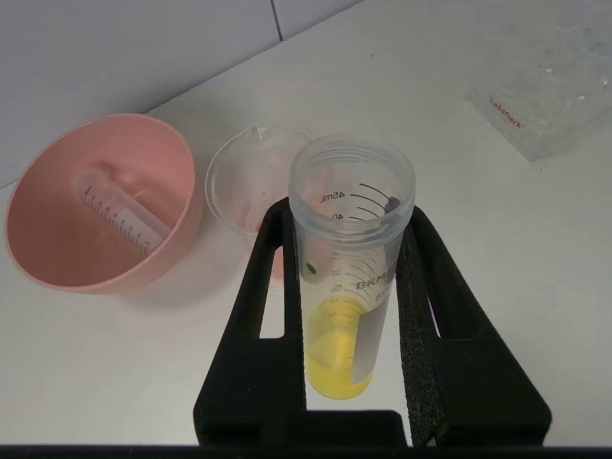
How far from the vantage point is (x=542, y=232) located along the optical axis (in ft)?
1.058

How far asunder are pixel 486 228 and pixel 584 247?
72 mm

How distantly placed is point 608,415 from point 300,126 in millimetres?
329

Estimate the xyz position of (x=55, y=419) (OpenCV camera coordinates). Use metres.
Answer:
(-0.198, 0.150, 0.324)

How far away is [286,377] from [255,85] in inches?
15.82

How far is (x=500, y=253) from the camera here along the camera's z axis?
1.054 feet

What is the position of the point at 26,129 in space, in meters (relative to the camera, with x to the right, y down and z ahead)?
(-0.263, -0.095, 0.384)

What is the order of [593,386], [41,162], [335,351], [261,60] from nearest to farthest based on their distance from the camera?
[335,351] → [593,386] → [41,162] → [261,60]

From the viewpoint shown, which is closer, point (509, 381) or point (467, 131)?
point (509, 381)

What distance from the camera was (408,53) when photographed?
1.363ft

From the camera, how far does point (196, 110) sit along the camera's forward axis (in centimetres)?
42.9

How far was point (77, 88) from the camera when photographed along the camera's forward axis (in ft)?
1.243

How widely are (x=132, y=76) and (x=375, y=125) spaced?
0.240 m

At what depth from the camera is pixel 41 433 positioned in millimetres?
321

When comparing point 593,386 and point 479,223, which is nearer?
point 593,386

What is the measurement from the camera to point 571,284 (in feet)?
0.996

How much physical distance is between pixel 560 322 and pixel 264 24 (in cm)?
38.6

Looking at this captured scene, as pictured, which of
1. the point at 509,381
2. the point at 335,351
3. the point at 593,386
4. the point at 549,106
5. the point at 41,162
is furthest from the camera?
the point at 549,106

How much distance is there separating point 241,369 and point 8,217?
1.050 feet

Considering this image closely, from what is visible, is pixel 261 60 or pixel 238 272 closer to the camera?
pixel 238 272

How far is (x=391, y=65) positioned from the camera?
41.3 centimetres

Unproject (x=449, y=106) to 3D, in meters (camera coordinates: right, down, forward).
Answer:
(0.134, -0.115, 0.383)

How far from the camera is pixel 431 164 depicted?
1.190ft
